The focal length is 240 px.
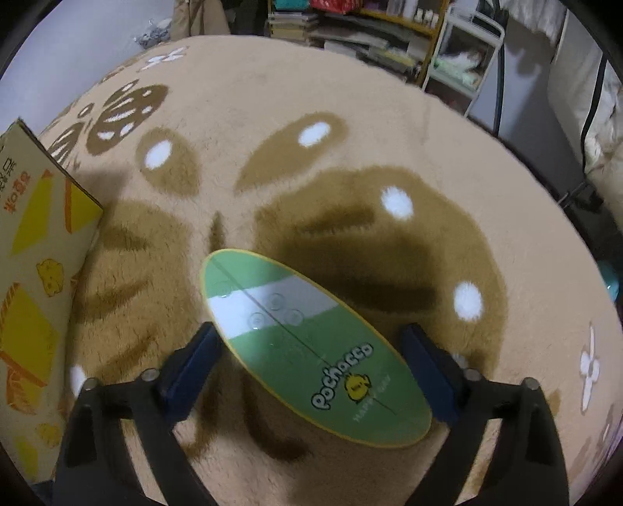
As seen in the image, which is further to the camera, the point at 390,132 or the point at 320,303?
the point at 390,132

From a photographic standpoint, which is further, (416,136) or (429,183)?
(416,136)

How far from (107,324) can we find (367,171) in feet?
0.598

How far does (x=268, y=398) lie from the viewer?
95mm

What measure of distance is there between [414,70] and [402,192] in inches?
33.84

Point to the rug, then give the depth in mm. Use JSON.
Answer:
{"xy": [350, 116], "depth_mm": 159}

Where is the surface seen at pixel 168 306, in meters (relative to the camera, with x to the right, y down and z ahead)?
(-0.073, 0.025, 0.107)

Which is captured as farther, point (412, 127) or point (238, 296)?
point (412, 127)

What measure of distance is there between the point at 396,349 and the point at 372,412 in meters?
0.032

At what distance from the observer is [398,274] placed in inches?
4.47

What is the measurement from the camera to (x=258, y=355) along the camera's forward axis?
8.5 centimetres

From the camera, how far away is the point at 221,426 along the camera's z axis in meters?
0.088

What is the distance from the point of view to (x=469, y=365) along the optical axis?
9.5cm

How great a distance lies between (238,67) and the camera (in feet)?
0.627

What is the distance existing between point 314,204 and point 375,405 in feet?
0.334

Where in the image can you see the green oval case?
(307, 346)

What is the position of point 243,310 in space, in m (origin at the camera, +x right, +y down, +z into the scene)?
(-0.026, 0.020, 0.091)

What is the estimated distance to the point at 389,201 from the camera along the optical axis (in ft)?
0.420

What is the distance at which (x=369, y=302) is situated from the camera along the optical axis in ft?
0.357
